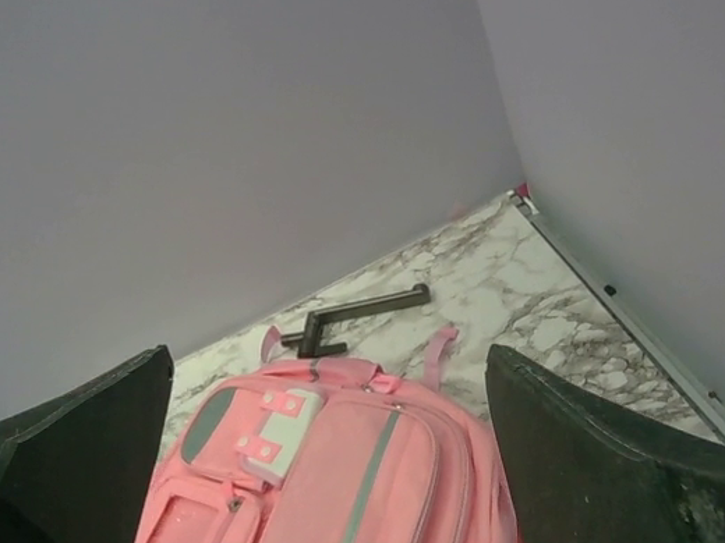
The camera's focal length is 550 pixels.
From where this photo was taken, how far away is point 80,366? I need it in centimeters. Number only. 89.1
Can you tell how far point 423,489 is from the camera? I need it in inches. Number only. 18.8
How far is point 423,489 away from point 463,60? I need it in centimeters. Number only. 55.7
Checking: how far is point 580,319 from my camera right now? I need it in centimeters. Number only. 67.9
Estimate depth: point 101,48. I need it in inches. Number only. 24.5
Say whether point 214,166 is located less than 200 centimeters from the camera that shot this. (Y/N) Y
